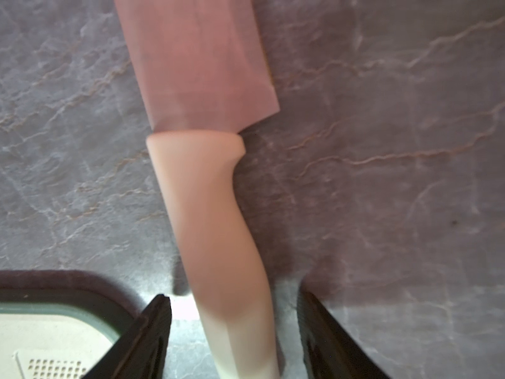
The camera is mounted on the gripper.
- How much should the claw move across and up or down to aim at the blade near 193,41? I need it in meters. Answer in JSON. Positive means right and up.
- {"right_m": -0.015, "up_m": 0.098}
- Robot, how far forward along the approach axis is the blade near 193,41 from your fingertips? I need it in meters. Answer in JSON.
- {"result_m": 0.030}
